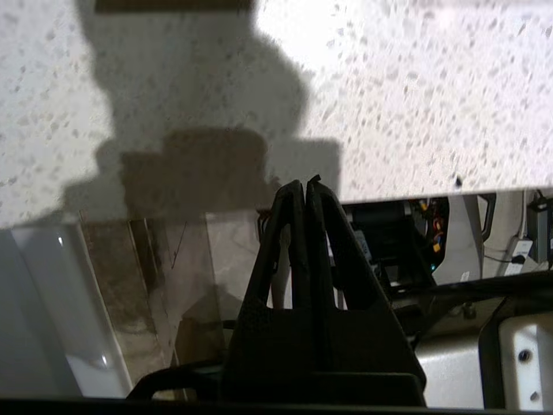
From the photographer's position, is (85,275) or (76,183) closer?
(76,183)

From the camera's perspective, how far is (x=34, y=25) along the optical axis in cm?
15.3

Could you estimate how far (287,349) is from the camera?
2.98 inches

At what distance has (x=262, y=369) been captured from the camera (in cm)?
7.1

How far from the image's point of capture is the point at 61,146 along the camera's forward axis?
176mm

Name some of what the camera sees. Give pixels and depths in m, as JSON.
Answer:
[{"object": "speckled pale stone counter", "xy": [423, 87], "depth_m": 0.180}]

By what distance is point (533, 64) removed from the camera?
180 millimetres

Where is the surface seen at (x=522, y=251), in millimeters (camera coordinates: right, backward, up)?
(766, -1162, -138)

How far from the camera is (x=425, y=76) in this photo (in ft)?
0.586

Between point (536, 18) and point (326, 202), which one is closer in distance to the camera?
point (326, 202)

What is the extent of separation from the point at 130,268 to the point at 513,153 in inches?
19.66

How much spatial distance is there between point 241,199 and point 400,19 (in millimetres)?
112

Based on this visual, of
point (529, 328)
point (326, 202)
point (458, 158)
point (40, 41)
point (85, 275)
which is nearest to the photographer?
point (326, 202)

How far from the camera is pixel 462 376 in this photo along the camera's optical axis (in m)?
0.279

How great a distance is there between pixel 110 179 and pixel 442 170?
17.1 cm

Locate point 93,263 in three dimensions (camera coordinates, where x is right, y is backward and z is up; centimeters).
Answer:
(-25.8, -52.2, -7.9)

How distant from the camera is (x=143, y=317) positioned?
0.573m

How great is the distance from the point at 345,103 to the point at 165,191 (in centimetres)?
10.0
